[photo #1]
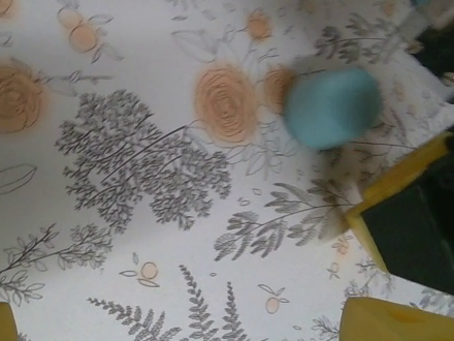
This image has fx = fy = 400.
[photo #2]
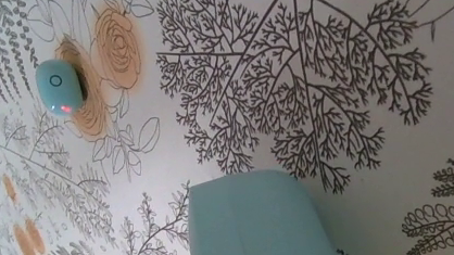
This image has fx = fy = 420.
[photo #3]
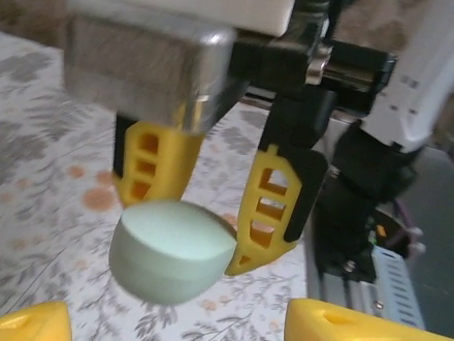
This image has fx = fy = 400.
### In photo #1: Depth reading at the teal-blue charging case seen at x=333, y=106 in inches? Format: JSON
{"answer_in": 8}

